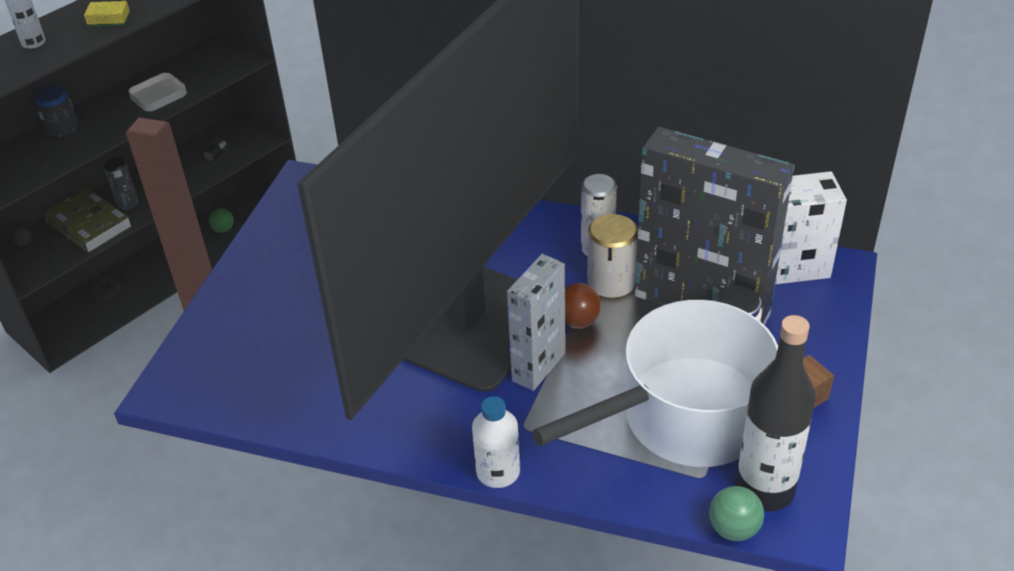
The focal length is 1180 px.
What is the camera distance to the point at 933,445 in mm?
2671

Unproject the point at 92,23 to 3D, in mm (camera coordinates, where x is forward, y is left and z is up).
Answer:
(2672, 939, 593)

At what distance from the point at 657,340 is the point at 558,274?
0.18 m

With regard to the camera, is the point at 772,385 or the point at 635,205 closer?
the point at 772,385

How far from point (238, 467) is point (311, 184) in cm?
161.0

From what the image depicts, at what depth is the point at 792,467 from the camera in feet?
4.74

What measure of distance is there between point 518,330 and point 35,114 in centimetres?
174.7

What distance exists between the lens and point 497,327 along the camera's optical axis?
68.57 inches

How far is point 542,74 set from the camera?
5.408 ft

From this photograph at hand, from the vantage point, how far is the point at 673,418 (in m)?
1.50

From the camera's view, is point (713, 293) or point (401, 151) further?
point (713, 293)

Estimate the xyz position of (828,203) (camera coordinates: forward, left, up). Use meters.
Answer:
(1.698, -0.463, 0.117)

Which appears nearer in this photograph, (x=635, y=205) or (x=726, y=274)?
(x=726, y=274)

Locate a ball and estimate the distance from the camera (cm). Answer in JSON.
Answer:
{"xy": [581, 305], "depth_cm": 169.9}

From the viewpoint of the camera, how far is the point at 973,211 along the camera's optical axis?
324.4 cm

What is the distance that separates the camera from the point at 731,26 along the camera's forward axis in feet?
6.19

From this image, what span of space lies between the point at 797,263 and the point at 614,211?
0.28 metres

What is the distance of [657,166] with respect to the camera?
5.260 feet
